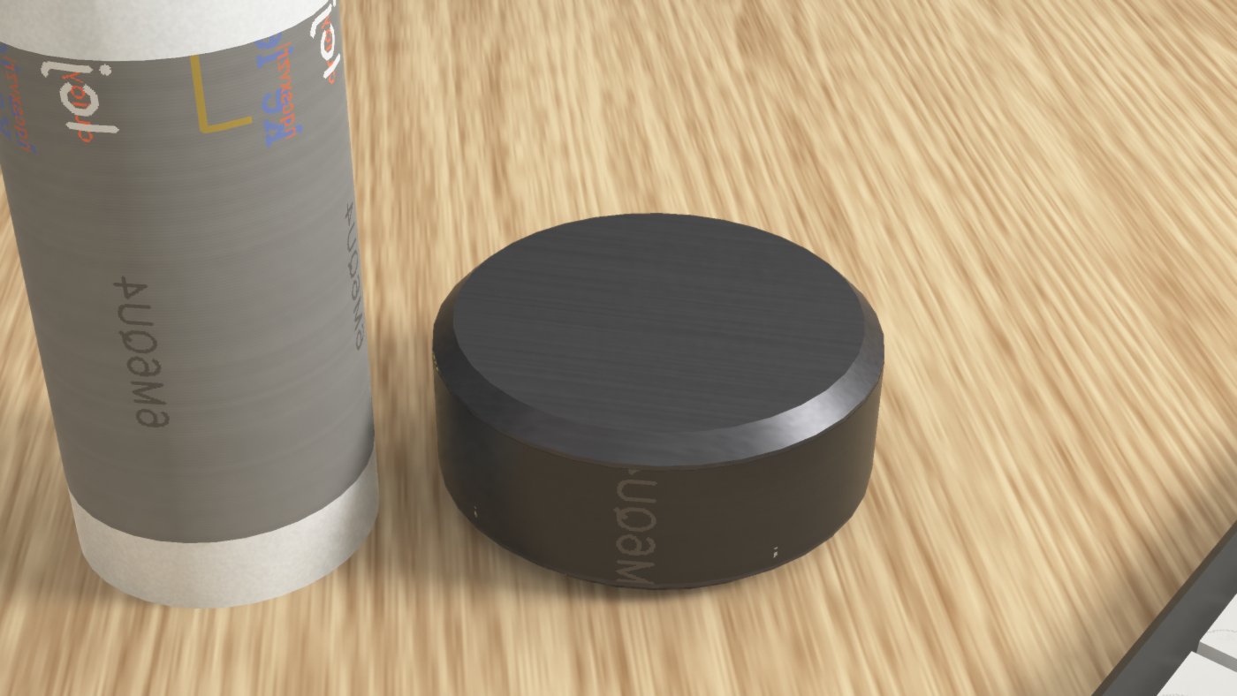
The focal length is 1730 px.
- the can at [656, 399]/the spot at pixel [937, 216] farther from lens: spot at pixel [937, 216]
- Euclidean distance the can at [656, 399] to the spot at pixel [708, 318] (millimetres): 28
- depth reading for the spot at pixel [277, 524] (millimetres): 300
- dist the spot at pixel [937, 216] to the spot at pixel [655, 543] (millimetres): 162
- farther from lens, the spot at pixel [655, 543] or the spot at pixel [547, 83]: spot at pixel [547, 83]
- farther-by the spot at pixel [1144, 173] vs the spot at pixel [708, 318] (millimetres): 127
